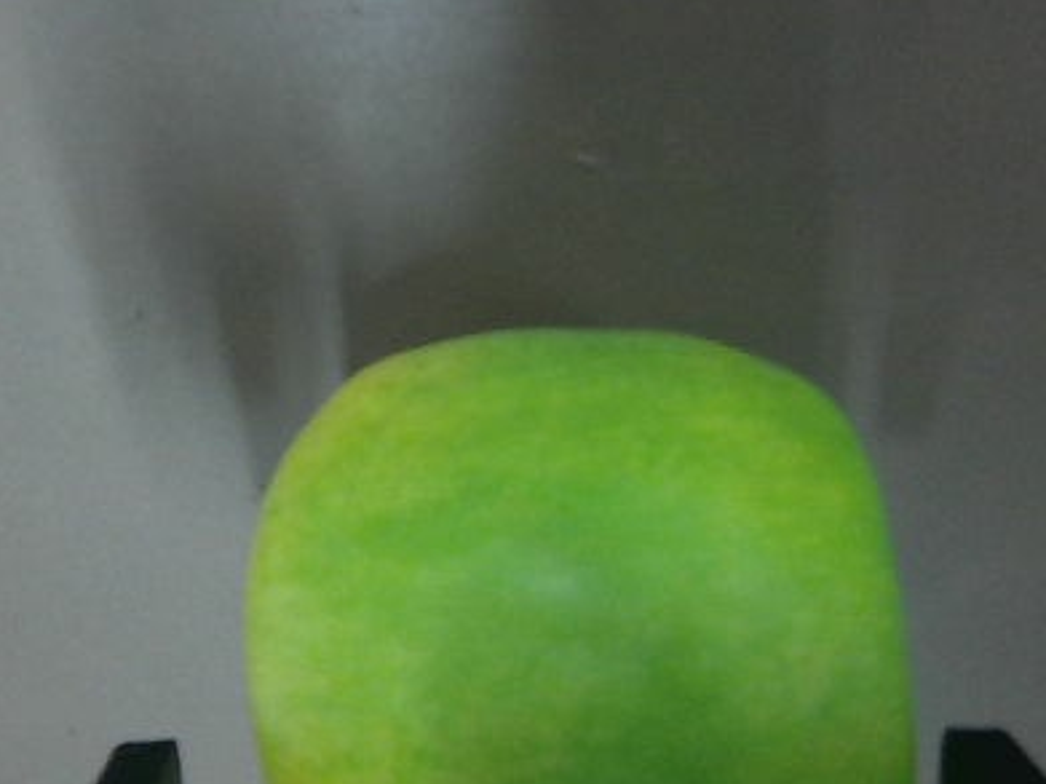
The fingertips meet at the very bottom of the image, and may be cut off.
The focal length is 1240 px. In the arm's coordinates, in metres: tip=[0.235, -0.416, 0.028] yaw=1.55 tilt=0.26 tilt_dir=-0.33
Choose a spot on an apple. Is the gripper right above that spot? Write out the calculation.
Apple: pixel (576, 640)
Going straight down, the gripper lands at: (555, 608)
Error right in the image ≈ 0.003 m
Error up in the image ≈ 0.045 m, ignoring height (the point only appears below the landing spot because of the viewpoint)
Image right, in the arm's axes = (cos(yaw), sin(yaw)) = (cos(1.55), sin(1.55)) = (0.021, 1.000)
Image up, in the arm's axes = (-sin(yaw), cos(yaw)) = (-1.000, 0.021)
Move = error right * image right + error up * image up = 0.003 * (0.021, 1.000) + 0.045 * (-1.000, 0.021) = (-0.045, 0.004) m
Goal = tip + move = (0.235, -0.416) + (-0.045, 0.004) = (0.190, -0.412) m
Distance to move = sqrt((-0.045)^2 + 0.004^2) = 0.045 m
Lined up (within 0.02 m)? 0.045 >= 0.02, so no
